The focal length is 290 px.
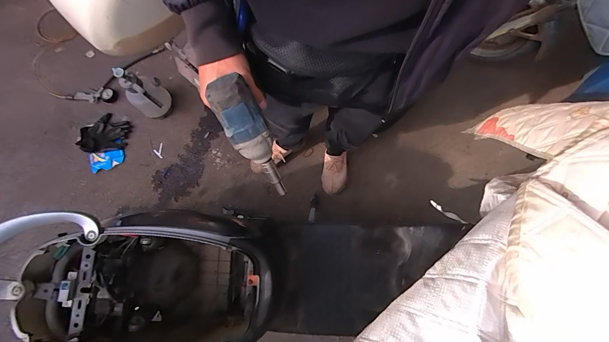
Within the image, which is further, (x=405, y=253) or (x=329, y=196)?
(x=329, y=196)

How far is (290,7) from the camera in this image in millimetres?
348

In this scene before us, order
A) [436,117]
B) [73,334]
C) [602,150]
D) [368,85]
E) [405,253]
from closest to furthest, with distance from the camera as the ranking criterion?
1. [602,150]
2. [368,85]
3. [73,334]
4. [405,253]
5. [436,117]

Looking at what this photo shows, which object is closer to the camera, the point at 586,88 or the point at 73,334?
the point at 73,334

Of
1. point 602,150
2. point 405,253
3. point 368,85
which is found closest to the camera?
point 602,150

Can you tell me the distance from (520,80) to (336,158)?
38.54 inches

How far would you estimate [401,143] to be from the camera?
4.674 ft

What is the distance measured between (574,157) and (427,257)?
59.9cm

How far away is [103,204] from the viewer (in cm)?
135.3

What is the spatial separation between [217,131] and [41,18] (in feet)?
3.55

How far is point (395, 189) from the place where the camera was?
4.399 feet

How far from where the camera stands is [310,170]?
1.36 m

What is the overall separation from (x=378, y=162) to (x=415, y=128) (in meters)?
0.26

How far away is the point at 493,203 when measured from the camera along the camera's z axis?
2.574ft

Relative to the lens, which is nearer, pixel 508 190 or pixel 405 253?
pixel 508 190

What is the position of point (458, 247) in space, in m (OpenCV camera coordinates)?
(0.189, 0.093, 0.362)

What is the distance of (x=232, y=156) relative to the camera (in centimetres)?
140.4

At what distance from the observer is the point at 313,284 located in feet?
3.18

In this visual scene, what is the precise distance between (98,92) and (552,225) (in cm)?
176.7

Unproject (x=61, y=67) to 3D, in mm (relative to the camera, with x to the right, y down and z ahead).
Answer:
(-1210, -514, 1470)

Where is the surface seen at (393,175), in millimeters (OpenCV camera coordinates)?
(411, 19, 1369)

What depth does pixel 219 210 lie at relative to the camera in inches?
52.30

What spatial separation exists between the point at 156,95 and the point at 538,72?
1.76m
